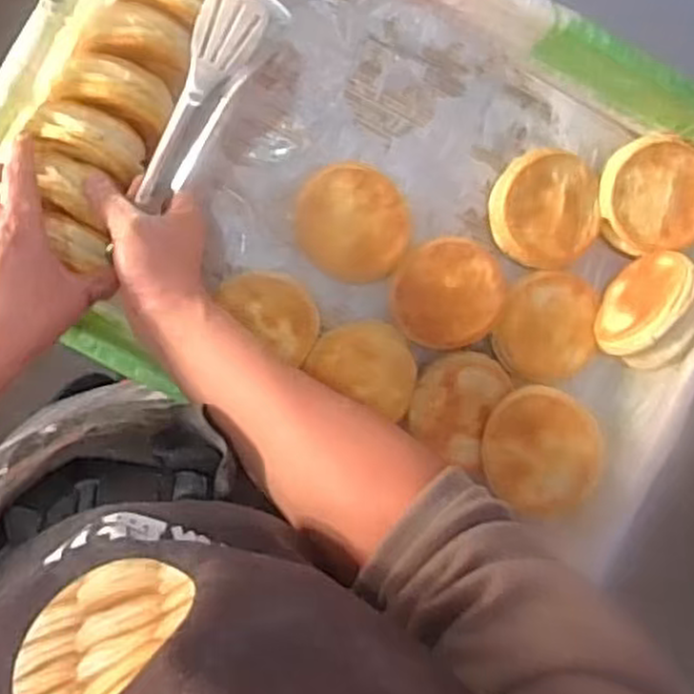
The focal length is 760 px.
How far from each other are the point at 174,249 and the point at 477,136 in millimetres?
316

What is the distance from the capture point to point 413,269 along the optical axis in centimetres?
64.2

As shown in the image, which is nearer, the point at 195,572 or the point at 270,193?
the point at 195,572

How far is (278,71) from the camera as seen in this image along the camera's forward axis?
26.44 inches

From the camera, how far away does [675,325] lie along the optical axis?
62.1 centimetres

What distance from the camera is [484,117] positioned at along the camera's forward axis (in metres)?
0.689

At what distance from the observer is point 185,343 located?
0.531 meters

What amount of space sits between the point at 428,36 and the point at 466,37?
36 mm

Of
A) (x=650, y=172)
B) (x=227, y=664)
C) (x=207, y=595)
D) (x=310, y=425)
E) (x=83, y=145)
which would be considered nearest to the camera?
(x=227, y=664)

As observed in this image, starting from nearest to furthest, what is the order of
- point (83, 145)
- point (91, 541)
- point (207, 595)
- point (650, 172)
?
point (207, 595) → point (91, 541) → point (83, 145) → point (650, 172)

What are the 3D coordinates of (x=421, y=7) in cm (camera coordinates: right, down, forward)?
(7.0, -31.4, 65.7)

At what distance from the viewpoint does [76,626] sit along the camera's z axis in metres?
0.357

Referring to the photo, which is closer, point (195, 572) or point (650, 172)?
point (195, 572)

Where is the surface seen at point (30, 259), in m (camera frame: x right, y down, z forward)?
(-0.216, -0.063, 0.514)

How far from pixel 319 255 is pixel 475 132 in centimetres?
19.6

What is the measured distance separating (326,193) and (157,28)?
19.0 cm

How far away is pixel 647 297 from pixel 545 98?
205 mm

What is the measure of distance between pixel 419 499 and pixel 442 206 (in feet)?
1.076

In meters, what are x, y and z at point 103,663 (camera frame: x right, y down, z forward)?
(-0.101, 0.128, 0.336)

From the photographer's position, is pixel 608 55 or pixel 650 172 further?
pixel 650 172

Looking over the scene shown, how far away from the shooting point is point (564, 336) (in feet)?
2.236

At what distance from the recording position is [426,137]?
69.0 cm

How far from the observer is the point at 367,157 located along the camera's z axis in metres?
0.683
